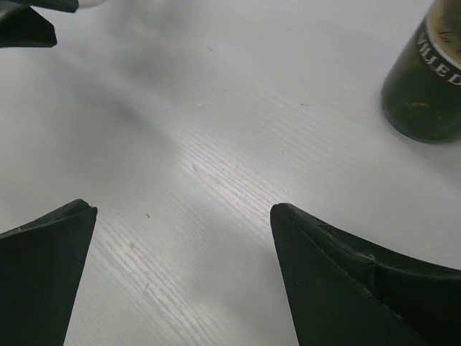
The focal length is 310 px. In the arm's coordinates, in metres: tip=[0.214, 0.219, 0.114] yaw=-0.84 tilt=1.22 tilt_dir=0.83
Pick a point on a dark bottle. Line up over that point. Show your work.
Dark bottle: pixel (437, 90)
Spot straight below the gripper: (216, 237)
Error right in the image ≈ 0.143 m
Error up in the image ≈ 0.074 m
Image right, in the arm's axes = (cos(yaw), sin(yaw)) = (cos(-0.84), sin(-0.84)) = (0.667, -0.745)
Image up, in the arm's axes = (-sin(yaw), cos(yaw)) = (0.745, 0.667)
Move = error right · image right + error up · image up = 0.143 · (0.667, -0.745) + 0.074 · (0.745, 0.667) = (0.151, -0.057) m
Target = tip + move = (0.214, 0.219) + (0.151, -0.057) = (0.365, 0.162) m
Distance to move = √(0.151² + (-0.057)²) = 0.161 m
Lined up before the move (within 0.02 m)? 0.161 ≥ 0.02, so no
